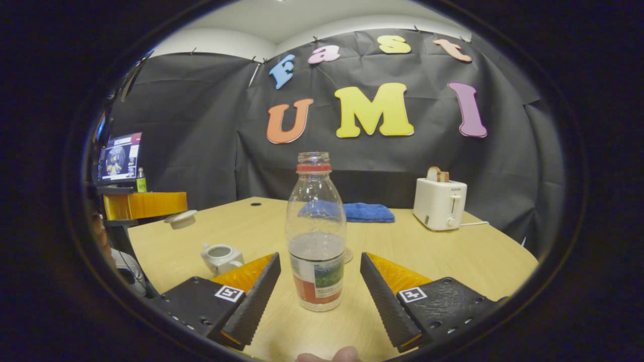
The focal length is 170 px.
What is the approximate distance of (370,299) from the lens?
0.189 meters

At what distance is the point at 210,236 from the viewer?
0.391 m

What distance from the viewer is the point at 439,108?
1.569ft

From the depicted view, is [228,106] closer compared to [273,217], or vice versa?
[273,217]

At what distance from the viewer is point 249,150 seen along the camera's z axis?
90.7cm

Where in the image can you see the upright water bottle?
[316, 236]

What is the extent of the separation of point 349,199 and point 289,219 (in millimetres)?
630

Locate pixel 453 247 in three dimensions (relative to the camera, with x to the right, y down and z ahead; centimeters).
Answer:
(33.1, 14.3, 29.1)

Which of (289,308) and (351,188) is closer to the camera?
(289,308)

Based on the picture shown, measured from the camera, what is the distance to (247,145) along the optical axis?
35.41 inches

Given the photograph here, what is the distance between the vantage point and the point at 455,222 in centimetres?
37.5

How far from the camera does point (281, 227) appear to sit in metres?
0.484

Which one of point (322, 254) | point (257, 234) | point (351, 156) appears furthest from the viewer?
point (351, 156)

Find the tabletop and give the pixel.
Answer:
(432, 251)

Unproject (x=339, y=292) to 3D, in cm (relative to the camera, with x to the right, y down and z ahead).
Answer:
(2.5, 13.5, 17.3)

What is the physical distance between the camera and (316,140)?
78.2 centimetres

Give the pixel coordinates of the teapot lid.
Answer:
(182, 219)

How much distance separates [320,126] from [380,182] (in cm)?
42.2

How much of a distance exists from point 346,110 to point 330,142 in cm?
19.6

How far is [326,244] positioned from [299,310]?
0.136m
